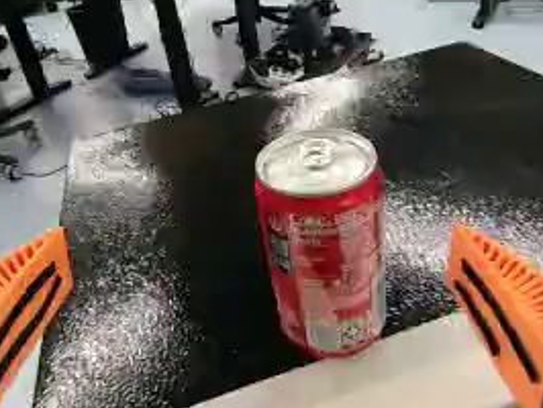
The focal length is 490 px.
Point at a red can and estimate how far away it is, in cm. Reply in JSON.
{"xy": [317, 176], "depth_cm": 20.7}
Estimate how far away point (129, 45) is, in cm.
362.8
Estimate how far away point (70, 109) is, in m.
2.711
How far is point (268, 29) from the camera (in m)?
3.162
